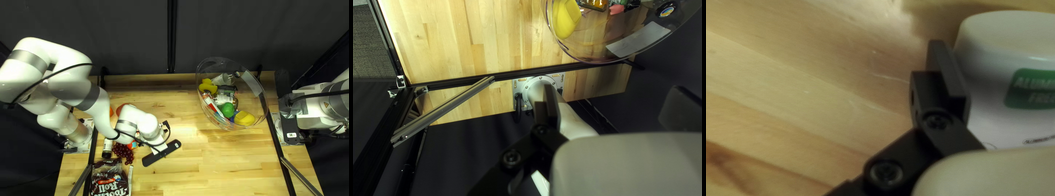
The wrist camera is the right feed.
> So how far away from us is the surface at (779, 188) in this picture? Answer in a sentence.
The surface at (779, 188) is at a depth of 10 in.
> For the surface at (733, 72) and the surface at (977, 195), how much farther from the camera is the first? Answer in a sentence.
The surface at (733, 72) is more remote from the camera than the surface at (977, 195) by 5 in.
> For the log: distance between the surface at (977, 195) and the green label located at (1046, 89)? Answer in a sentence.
In the real scene, the surface at (977, 195) and the green label located at (1046, 89) are separated by 3 in, point to point.
